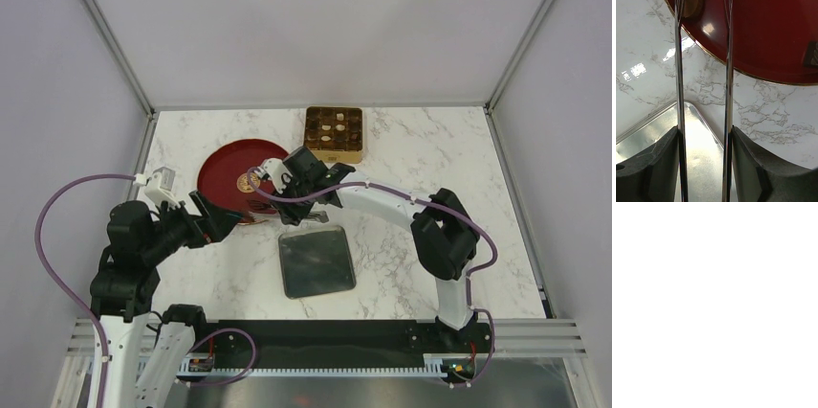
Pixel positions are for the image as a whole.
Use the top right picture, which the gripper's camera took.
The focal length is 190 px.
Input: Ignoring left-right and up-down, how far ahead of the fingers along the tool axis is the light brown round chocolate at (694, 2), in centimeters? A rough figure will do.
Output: About 12 centimeters.
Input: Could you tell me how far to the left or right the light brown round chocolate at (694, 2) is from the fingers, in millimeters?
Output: Left by 10 millimeters.
